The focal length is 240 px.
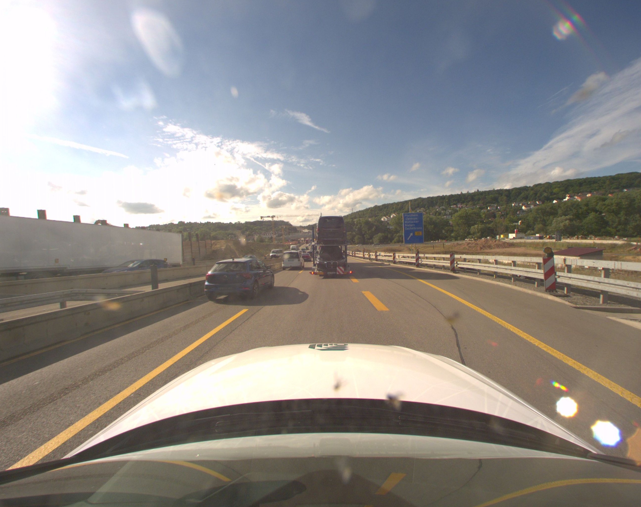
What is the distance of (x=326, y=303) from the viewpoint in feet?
24.2

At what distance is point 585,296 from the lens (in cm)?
703

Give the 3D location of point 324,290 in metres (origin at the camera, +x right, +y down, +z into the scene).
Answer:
(0.17, 1.49, 9.94)

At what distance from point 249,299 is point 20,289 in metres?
9.41

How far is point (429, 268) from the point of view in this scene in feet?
59.9

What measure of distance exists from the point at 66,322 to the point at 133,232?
19258mm

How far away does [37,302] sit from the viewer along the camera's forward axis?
20.8 feet

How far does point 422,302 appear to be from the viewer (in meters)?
6.99

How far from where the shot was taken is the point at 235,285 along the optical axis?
25.4 ft

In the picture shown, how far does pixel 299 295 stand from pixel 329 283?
11.2 ft

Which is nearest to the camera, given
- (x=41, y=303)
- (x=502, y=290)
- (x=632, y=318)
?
(x=632, y=318)

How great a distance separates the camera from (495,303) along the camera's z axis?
657cm

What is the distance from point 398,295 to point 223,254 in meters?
49.7

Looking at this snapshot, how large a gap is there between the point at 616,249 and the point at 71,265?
110 meters

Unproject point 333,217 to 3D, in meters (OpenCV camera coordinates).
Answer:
(0.84, -2.20, 14.80)

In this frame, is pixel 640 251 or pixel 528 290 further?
pixel 640 251

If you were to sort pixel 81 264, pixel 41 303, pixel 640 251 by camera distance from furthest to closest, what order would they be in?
pixel 640 251 → pixel 81 264 → pixel 41 303

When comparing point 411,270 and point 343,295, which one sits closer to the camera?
point 343,295

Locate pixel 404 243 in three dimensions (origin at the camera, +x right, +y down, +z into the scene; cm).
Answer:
(812, -97, 2311)

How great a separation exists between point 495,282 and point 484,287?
51.3 inches

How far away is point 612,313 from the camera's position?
578 cm

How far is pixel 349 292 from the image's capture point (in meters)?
9.23

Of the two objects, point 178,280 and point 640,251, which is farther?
point 640,251
